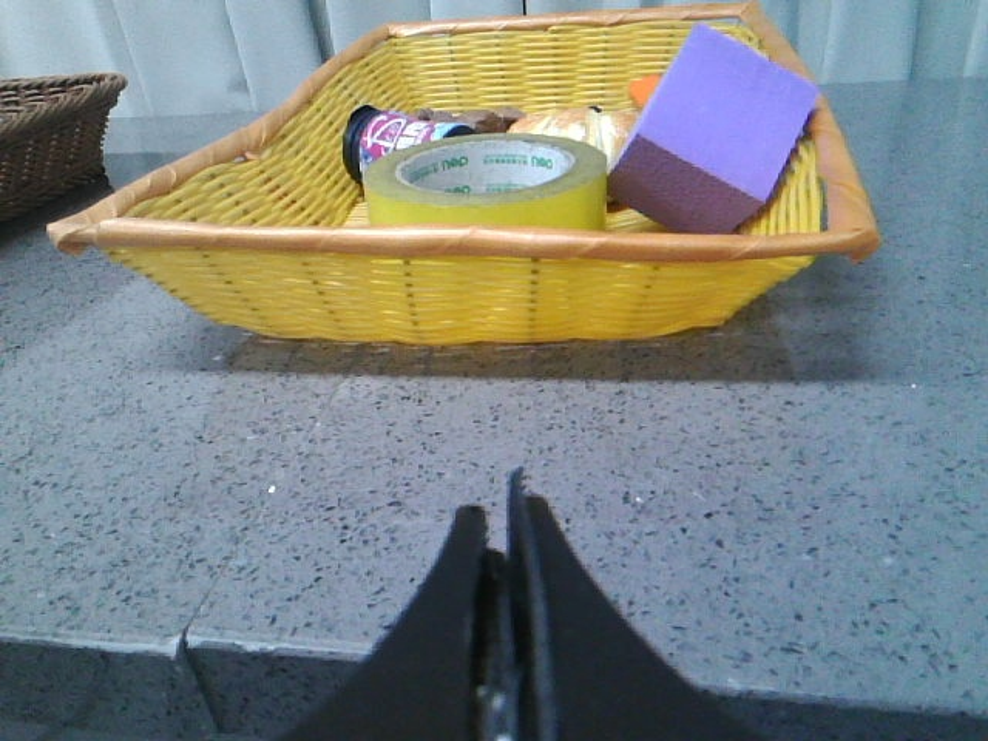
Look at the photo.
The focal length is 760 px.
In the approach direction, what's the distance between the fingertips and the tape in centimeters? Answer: The fingertips would draw level with the tape after a forward move of 29.9cm.
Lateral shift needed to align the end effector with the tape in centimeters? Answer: The sideways correction needed to align the end effector with the tape is 0.6cm left.
